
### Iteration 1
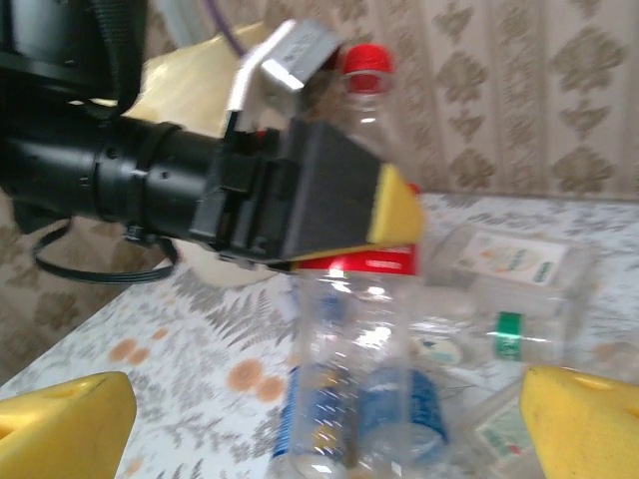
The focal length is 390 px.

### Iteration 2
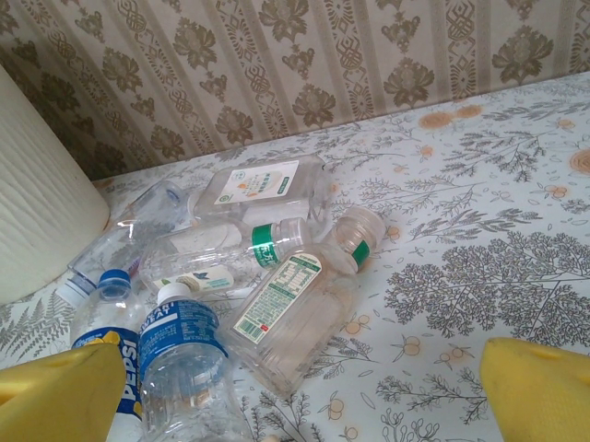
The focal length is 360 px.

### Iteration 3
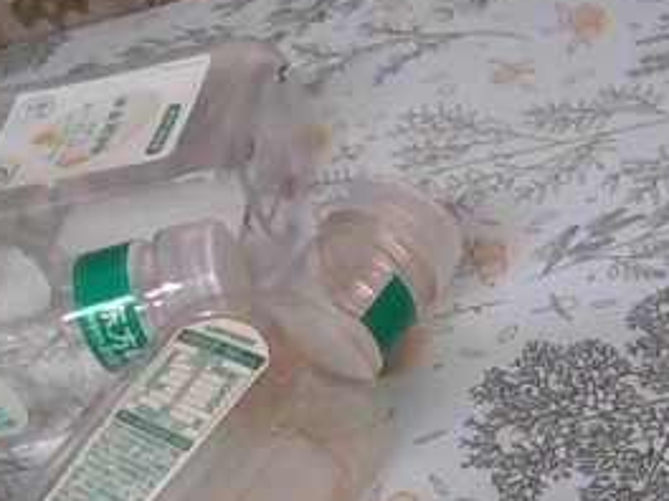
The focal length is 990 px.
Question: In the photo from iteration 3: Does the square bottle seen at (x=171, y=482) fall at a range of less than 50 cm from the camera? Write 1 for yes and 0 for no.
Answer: 1

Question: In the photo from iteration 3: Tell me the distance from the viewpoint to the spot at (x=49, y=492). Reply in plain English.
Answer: The depth of the spot at (x=49, y=492) is 23.2 cm.

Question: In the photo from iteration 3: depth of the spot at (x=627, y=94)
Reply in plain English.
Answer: Seen from the camera, the spot at (x=627, y=94) lies at a depth of 36.7 cm.

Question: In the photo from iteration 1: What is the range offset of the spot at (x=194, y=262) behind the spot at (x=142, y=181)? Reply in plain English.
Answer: Taking the spot at (x=142, y=181) as the reference, the spot at (x=194, y=262) is farther away by 38.3 cm.

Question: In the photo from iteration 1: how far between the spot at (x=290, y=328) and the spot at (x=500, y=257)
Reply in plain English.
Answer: The 3D distance between the spot at (x=290, y=328) and the spot at (x=500, y=257) comes to 24.3 cm.

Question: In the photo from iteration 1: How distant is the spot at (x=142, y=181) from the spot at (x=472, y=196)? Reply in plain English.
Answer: Straight-line distance, the spot at (x=472, y=196) to the spot at (x=142, y=181): 50.0 cm.

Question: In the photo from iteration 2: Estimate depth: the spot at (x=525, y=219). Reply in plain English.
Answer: The spot at (x=525, y=219) sits 30.5 cm from the camera.

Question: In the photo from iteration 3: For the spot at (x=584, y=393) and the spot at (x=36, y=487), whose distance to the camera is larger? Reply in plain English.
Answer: Depth comparison of the spot at (x=584, y=393) and the spot at (x=36, y=487): the farther is the spot at (x=584, y=393).

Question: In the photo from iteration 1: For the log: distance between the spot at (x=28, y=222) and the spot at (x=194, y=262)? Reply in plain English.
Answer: Going straight from the spot at (x=28, y=222) to the spot at (x=194, y=262) covers 36.2 cm.

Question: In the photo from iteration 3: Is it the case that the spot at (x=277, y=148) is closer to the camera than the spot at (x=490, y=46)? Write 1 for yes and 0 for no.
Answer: 1

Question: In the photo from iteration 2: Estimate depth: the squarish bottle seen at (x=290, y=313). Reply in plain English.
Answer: Relative to the camera, the squarish bottle seen at (x=290, y=313) sits at a depth of 24.6 cm.

